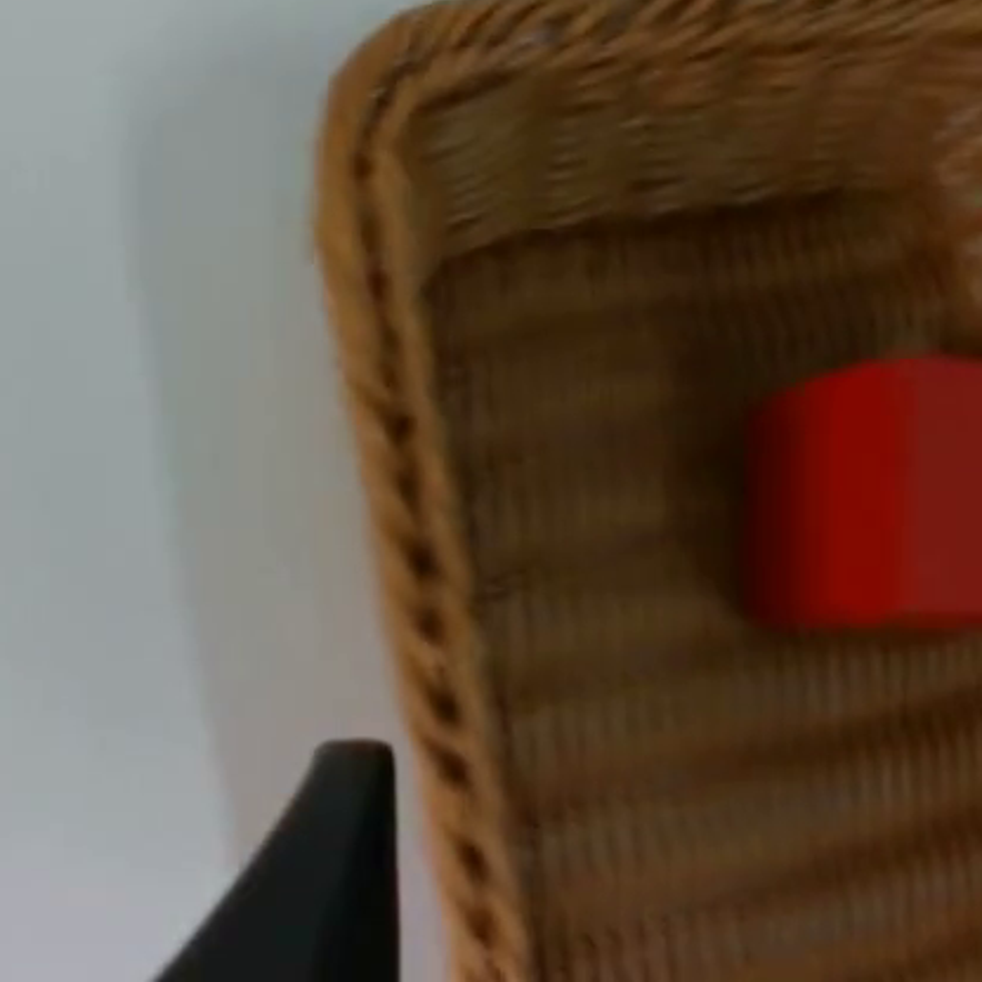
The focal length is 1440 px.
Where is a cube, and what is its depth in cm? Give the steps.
Location: (924, 492)
Edge pixels: (920, 357), (931, 624)
Span in pixels = √((931 − 920)² + (624 − 357)²) = 267 px
True span ≈ 5.0 cm
Depth = focal length × true span / span in pixels = 1440 × 5.0 / 267 = 27.0 cm
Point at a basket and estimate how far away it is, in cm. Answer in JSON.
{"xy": [735, 558], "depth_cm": 31.4}
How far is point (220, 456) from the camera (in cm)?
29.5
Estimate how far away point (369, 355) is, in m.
0.247
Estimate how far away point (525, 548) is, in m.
0.300
